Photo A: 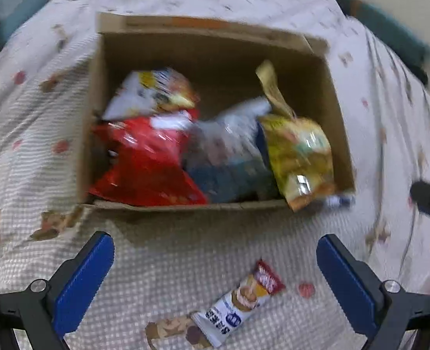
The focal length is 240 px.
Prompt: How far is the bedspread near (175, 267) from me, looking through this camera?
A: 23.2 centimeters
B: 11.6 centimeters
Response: A: 23.2 centimeters

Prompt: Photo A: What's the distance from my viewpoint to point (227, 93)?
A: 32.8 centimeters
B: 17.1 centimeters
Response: A: 32.8 centimeters

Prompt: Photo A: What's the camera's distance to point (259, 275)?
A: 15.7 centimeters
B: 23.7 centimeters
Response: B: 23.7 centimeters

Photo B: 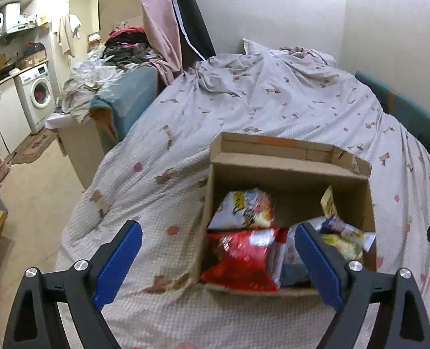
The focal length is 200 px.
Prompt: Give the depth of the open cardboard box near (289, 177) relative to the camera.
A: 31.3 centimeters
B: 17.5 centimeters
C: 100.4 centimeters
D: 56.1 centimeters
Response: A: 31.3 centimeters

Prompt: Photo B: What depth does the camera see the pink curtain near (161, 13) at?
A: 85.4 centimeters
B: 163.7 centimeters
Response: A: 85.4 centimeters

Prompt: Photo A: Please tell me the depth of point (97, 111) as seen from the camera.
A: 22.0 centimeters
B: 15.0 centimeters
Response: A: 22.0 centimeters

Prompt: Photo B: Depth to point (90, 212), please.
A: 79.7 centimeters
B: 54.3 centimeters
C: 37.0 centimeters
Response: C: 37.0 centimeters

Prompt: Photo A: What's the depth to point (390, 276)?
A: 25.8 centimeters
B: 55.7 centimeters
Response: A: 25.8 centimeters

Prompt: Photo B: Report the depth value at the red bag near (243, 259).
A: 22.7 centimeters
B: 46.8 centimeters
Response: A: 22.7 centimeters

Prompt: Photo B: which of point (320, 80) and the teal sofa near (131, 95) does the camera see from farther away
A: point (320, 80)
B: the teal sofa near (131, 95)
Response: A: point (320, 80)

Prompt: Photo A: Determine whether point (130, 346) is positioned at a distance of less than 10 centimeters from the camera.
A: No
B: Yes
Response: A: No

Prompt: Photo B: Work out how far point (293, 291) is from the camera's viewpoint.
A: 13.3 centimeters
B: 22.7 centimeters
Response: B: 22.7 centimeters

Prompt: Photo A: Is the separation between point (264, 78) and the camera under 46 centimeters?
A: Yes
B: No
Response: A: Yes

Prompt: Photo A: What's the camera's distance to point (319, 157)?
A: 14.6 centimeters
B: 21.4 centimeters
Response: B: 21.4 centimeters

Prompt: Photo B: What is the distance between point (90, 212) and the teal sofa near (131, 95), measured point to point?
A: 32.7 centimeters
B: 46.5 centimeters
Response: A: 32.7 centimeters

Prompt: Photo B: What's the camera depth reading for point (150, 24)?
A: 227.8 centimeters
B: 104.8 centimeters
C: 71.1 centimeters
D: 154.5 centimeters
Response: C: 71.1 centimeters

